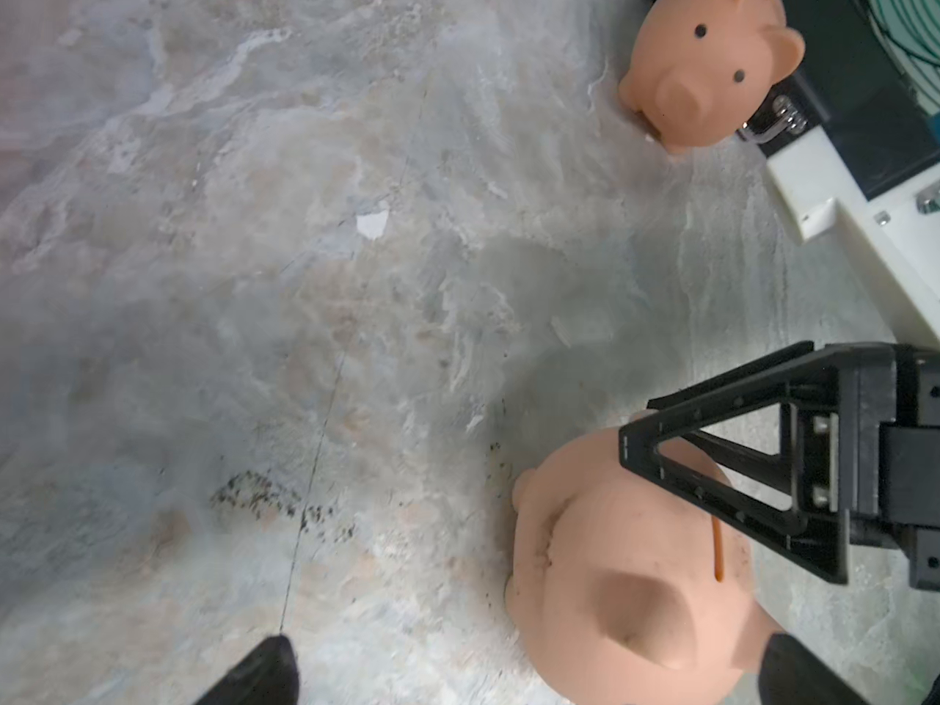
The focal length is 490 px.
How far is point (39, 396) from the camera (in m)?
0.185
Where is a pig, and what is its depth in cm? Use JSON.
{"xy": [720, 46], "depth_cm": 32.2}
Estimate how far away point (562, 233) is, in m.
0.330
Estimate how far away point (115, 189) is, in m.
0.214
